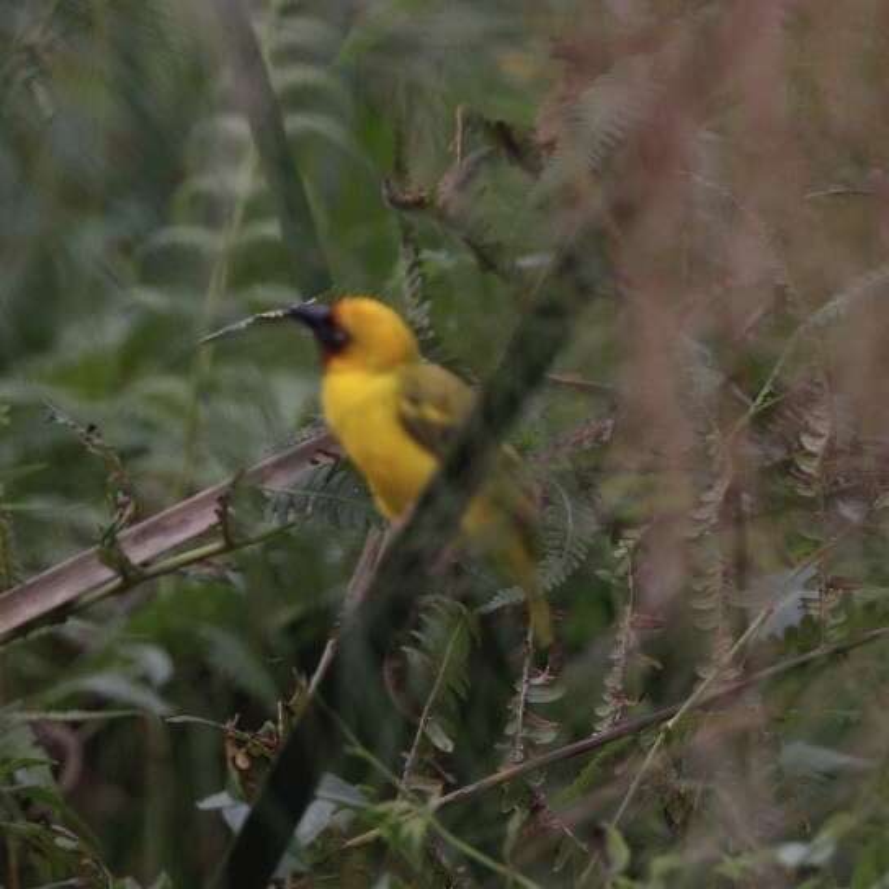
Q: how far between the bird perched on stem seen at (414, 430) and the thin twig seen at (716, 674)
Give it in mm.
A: roughly 128 mm
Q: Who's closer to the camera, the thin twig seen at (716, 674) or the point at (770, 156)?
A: the point at (770, 156)
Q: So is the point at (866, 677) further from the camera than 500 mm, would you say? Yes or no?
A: yes
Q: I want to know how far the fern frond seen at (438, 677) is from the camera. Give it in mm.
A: roughly 970 mm
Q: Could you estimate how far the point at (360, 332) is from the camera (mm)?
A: roughly 928 mm
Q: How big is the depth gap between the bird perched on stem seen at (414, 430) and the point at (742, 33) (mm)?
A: roughly 175 mm
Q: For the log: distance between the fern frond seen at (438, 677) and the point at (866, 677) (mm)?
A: roughly 141 mm
